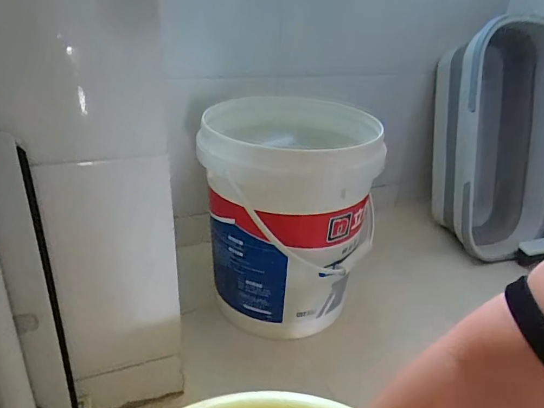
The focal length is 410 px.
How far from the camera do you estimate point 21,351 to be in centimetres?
45.5

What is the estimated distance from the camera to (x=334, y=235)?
0.643 meters

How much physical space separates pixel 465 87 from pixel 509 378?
0.749 meters

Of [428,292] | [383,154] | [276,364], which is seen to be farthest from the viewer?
[428,292]

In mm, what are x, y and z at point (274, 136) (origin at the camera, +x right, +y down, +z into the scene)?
(4, -116, 714)

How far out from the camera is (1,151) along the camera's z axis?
0.362m

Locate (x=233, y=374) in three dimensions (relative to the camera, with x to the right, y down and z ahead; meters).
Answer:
(-0.069, 0.307, 0.749)

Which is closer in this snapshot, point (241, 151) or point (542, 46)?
point (241, 151)

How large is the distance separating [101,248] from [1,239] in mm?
108

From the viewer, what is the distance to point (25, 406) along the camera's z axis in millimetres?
480

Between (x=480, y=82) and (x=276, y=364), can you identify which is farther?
(x=480, y=82)

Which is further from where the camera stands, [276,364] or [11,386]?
[276,364]

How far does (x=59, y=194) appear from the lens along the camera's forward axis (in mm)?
441

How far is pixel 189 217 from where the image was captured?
947 mm

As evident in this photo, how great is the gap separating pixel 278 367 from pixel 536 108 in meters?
0.831

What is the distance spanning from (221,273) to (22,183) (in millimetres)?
389

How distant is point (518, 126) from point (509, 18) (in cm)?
26.8

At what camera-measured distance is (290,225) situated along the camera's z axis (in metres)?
0.605

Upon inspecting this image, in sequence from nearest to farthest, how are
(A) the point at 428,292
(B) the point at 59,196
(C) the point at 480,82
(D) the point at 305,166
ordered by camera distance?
(B) the point at 59,196, (D) the point at 305,166, (C) the point at 480,82, (A) the point at 428,292

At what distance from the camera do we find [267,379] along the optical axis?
2.428 feet

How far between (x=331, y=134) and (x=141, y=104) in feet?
1.300

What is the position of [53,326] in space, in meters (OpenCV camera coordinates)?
(-0.240, 0.136, 0.467)

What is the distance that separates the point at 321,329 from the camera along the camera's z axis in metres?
0.726
